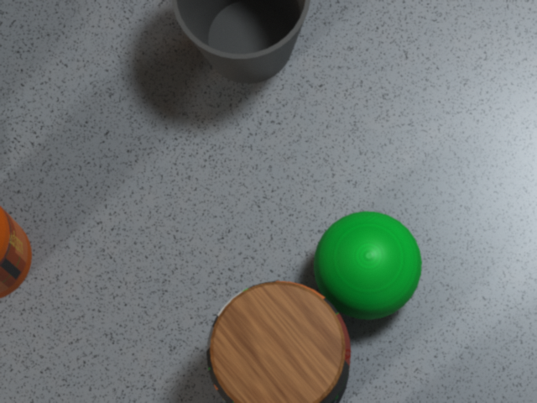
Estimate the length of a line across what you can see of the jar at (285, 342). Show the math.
True size ≈ 8.3 cm
Endpoints: (207, 342), (349, 342)
Apparent size = 349 − 207 = 142 px
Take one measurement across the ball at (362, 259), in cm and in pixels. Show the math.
True size ≈ 6.5 cm
Endpoints: (329, 226), (405, 302)
Apparent size = √((405 − 329)² + (302 − 226)²) = 107 px
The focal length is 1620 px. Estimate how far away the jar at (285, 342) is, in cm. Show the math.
Distance from the camera = focal length × true size ÷ apparent size = 1620 × 8.3 ÷ 142 = 94.7 cm
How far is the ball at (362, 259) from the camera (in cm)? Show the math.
Distance from the camera = focal length × true size ÷ apparent size = 1620 × 6.5 ÷ 107 = 98.4 cm
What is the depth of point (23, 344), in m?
1.033
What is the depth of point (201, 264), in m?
1.039
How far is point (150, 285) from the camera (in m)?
1.038
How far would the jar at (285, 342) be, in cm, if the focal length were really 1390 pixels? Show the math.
Distance from the camera = focal length × true size ÷ apparent size = 1390 × 8.3 ÷ 142 = 81.2 cm
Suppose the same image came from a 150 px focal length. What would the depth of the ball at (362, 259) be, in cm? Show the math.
Distance from the camera = focal length × true size ÷ apparent size = 150 × 6.5 ÷ 107 = 9.1 cm
